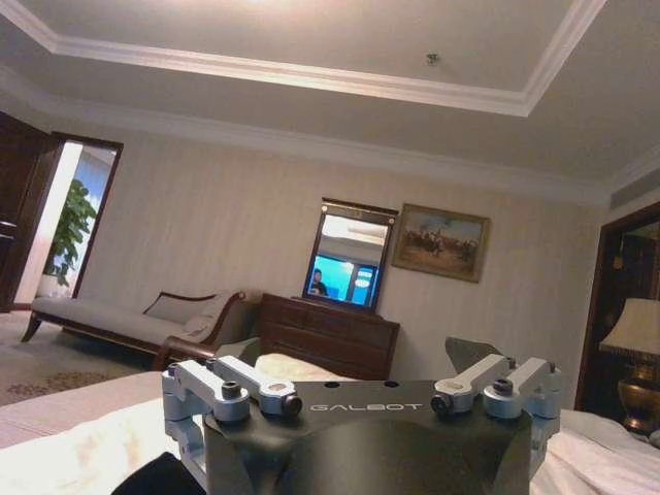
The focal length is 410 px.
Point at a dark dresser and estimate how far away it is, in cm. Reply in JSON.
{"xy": [349, 342], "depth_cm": 319.7}
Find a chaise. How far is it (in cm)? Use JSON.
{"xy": [182, 327], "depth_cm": 351.8}
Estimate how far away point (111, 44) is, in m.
3.311
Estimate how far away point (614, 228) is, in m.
3.237
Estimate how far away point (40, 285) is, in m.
4.809
